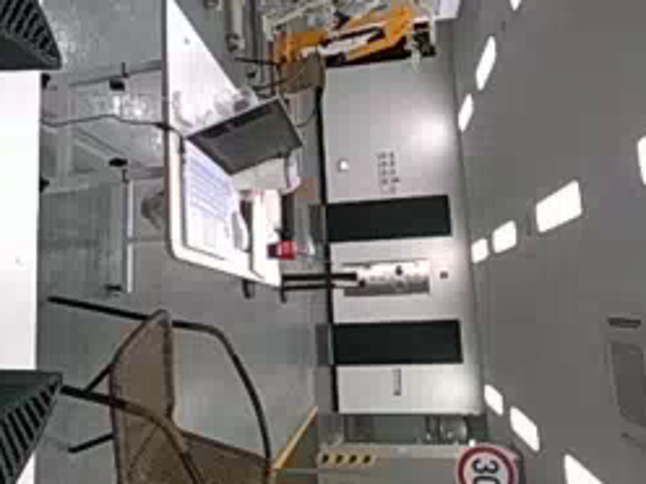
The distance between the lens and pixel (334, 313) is 28 ft.
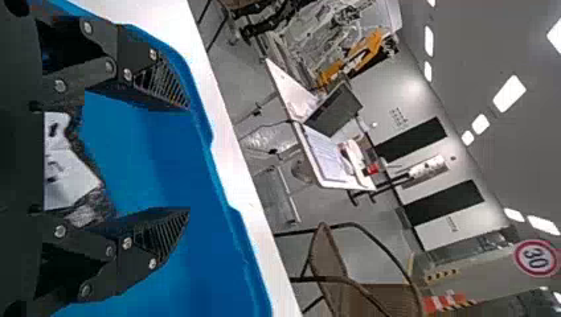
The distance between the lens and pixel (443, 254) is 29 ft.
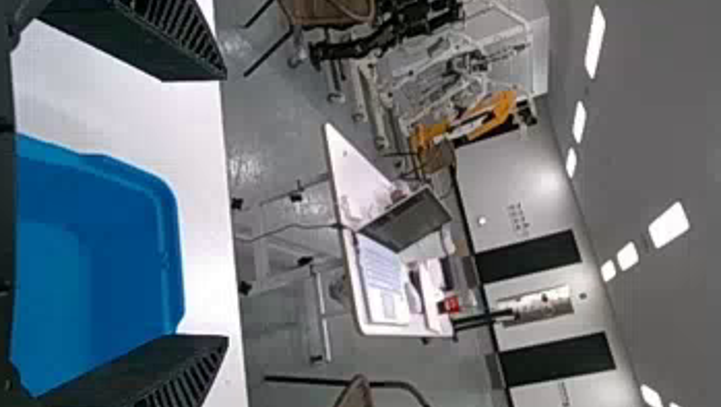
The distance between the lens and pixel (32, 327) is 1 ft.
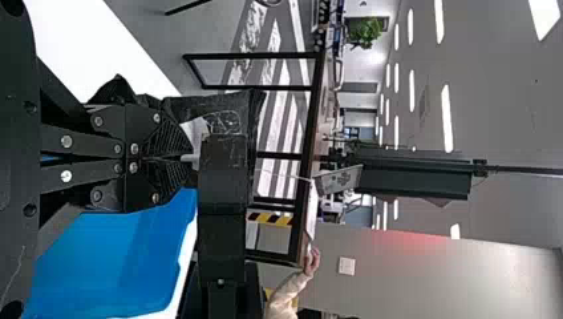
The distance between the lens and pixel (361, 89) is 29 ft.
